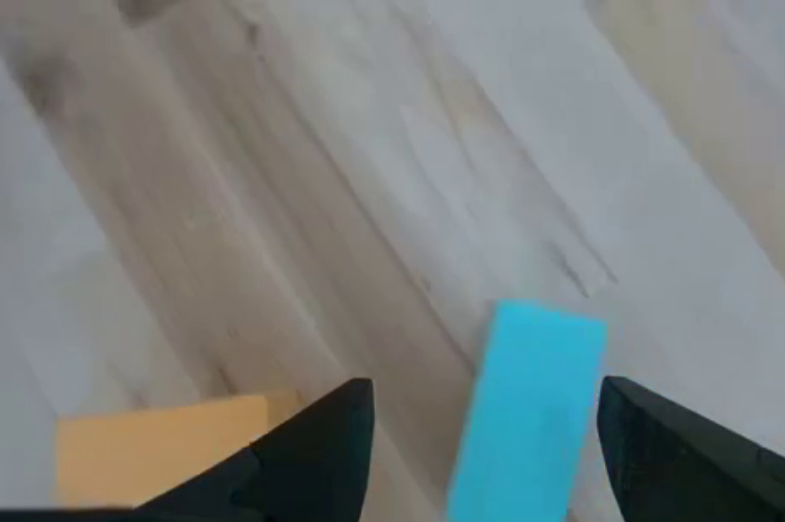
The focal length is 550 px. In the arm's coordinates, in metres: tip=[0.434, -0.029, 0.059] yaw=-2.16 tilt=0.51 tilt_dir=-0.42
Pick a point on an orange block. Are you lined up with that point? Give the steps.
Orange block: at (160, 456)
Spot straight below the gripper: (489, 400)
Gap right in the image ≈ -0.087 m
Gap up in the image ≈ -0.015 m
Image right, in the arm's axes = (cos(yaw), sin(yaw)) = (cos(-2.16), sin(-2.16)) = (-0.556, -0.831)
Image up, in the arm's axes = (-sin(yaw), cos(yaw)) = (0.831, -0.556)
Move = gap right * image right + gap up * image up = -0.087 * (-0.556, -0.831) + (-0.015) * (0.831, -0.556) = (0.036, 0.081) m
Target = tip + move = (0.434, -0.029) + (0.036, 0.081) = (0.470, 0.052) m
Distance to move = sqrt(0.036^2 + 0.081^2) = 0.089 m
Lined up (within 0.02 m)? 0.089 >= 0.02, so no
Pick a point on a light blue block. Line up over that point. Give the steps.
Light blue block: at (528, 421)
Spot straight below the gripper: (489, 400)
Gap right in the image ≈ 0.010 m
Gap up in the image ≈ -0.006 m
Image right, in the arm's axes = (cos(yaw), sin(yaw)) = (cos(-2.16), sin(-2.16)) = (-0.556, -0.831)
Image up, in the arm's axes = (-sin(yaw), cos(yaw)) = (0.831, -0.556)
Move = gap right * image right + gap up * image up = 0.010 * (-0.556, -0.831) + (-0.006) * (0.831, -0.556) = (-0.011, -0.005) m
Target = tip + move = (0.434, -0.029) + (-0.011, -0.005) = (0.423, -0.034) m
Distance to move = sqrt((-0.011)^2 + (-0.005)^2) = 0.012 m
Already lined up (within 0.02 m)? 0.012 < 0.02, so yes
